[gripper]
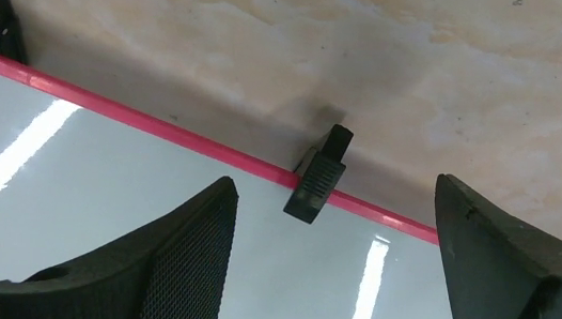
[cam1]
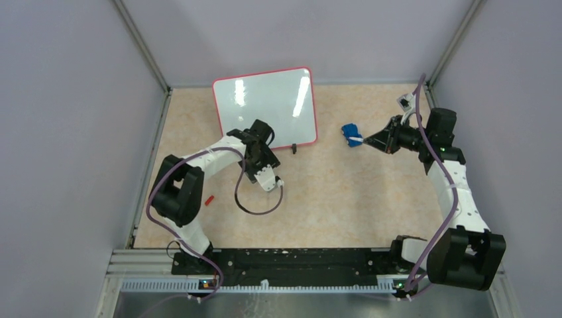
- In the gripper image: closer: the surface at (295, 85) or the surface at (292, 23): surface at (292, 23)
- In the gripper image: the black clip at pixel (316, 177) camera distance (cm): 18.0
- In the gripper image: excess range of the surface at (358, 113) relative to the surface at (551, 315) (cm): 12.4
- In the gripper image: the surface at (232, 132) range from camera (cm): 23.0
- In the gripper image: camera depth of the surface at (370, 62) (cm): 16.0
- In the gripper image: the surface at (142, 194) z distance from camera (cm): 19.7
